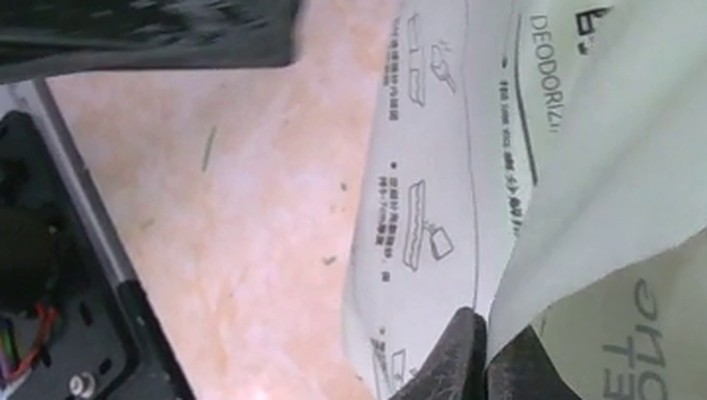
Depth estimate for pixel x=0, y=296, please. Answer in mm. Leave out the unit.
516
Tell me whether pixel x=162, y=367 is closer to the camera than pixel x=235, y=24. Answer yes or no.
No.
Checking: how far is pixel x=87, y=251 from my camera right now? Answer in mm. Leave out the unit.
534
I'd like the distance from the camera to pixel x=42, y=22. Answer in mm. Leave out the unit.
114
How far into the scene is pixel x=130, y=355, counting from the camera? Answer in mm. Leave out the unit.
501
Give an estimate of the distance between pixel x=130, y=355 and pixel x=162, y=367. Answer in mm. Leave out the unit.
20
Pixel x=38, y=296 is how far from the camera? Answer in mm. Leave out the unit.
536
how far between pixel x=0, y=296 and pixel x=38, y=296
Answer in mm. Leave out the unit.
23
